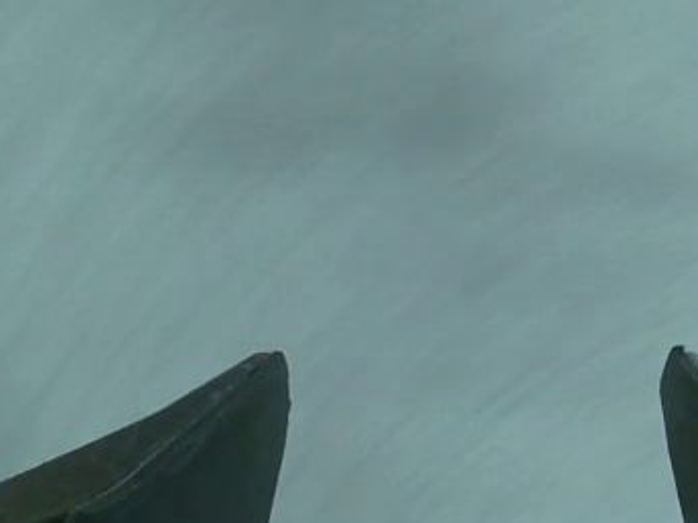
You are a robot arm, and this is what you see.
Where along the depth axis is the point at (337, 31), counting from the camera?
8.5 in
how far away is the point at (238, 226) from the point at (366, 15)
2.8 in
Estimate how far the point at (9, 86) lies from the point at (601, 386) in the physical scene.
7.6 in
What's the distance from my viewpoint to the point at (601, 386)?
9.8 in
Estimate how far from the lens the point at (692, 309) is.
9.3 in
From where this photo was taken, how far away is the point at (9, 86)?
9.1 in
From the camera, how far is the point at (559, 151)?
8.8 in
